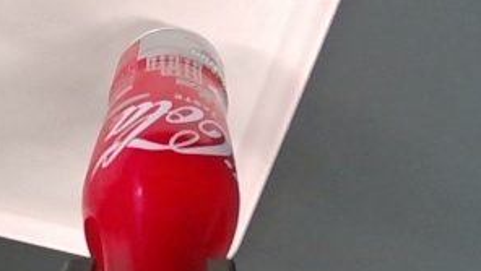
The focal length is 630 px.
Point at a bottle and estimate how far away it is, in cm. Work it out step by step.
Position in the image: (161, 187)
Opposite edges: (86, 239), (231, 239)
Size in pixels = 231 - 86 = 145 px
Real size ≈ 4.1 cm
Depth = focal length × real size / size in pixels = 630 × 4.1 / 145 = 17.8 cm
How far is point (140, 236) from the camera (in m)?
0.16
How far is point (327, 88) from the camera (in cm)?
34.6
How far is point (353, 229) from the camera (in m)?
0.38
